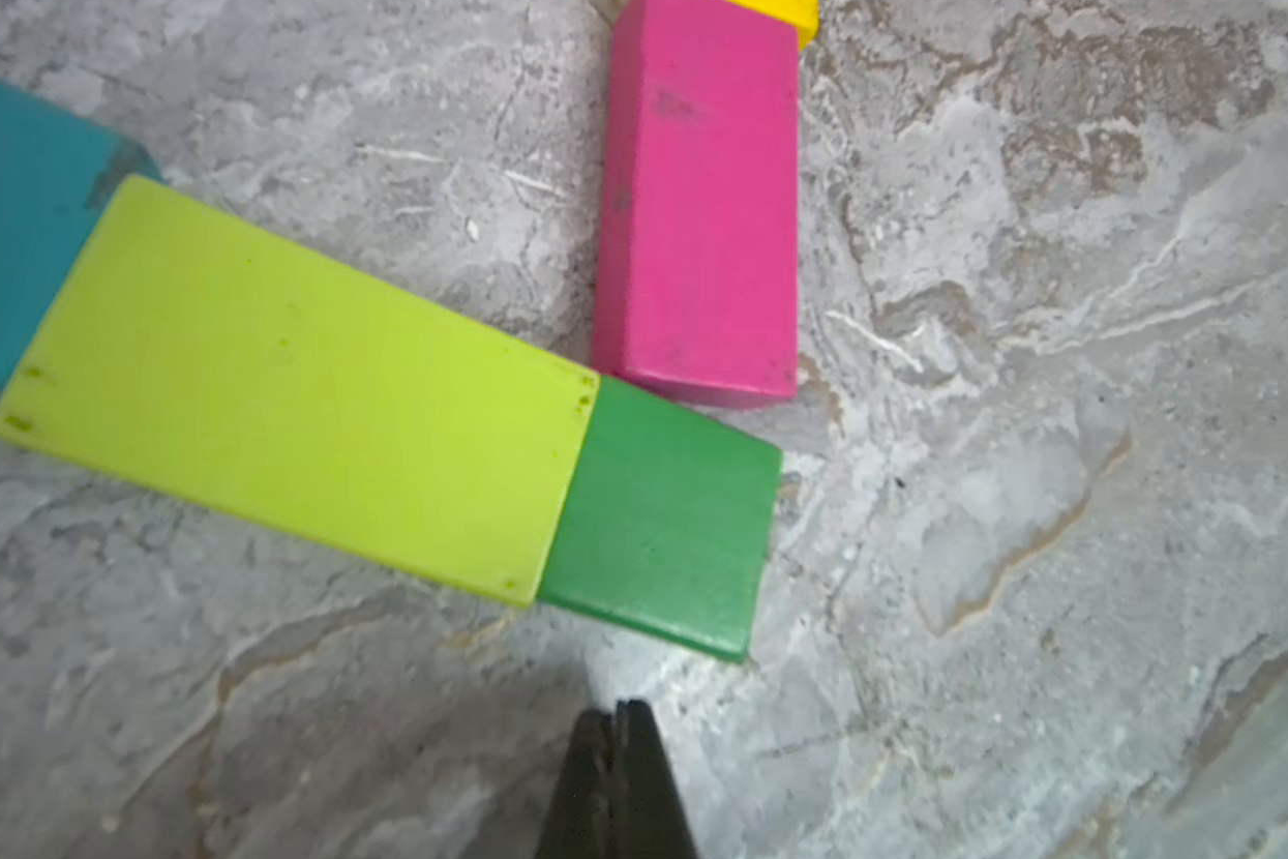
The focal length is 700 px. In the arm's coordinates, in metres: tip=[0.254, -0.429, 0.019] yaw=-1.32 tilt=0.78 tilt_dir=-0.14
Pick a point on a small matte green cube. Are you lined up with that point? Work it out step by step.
Small matte green cube: pixel (660, 539)
Where the gripper would land if it went straight down: (604, 725)
Error right in the image ≈ 0.002 m
Error up in the image ≈ 0.024 m
Image right, in the arm's axes = (cos(yaw), sin(yaw)) = (cos(-1.32), sin(-1.32)) = (0.248, -0.969)
Image up, in the arm's axes = (-sin(yaw), cos(yaw)) = (0.969, 0.248)
Move = error right * image right + error up * image up = 0.002 * (0.248, -0.969) + 0.024 * (0.969, 0.248) = (0.024, 0.004) m
New position = tip + move = (0.254, -0.429) + (0.024, 0.004) = (0.278, -0.425) m
Length of the move = sqrt(0.024^2 + 0.004^2) = 0.024 m
Lined up (within 0.02 m)? 0.024 >= 0.02, so no
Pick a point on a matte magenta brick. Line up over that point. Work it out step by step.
Matte magenta brick: pixel (696, 198)
Where the gripper would land if it went straight down: (604, 725)
Error right in the image ≈ 0.007 m
Error up in the image ≈ 0.069 m
Image right, in the arm's axes = (cos(yaw), sin(yaw)) = (cos(-1.32), sin(-1.32)) = (0.248, -0.969)
Image up, in the arm's axes = (-sin(yaw), cos(yaw)) = (0.969, 0.248)
Move = error right * image right + error up * image up = 0.007 * (0.248, -0.969) + 0.069 * (0.969, 0.248) = (0.069, 0.010) m
New position = tip + move = (0.254, -0.429) + (0.069, 0.010) = (0.323, -0.419) m
Length of the move = sqrt(0.069^2 + 0.010^2) = 0.070 m
Lined up before moving (within 0.02 m)? 0.070 >= 0.02, so no
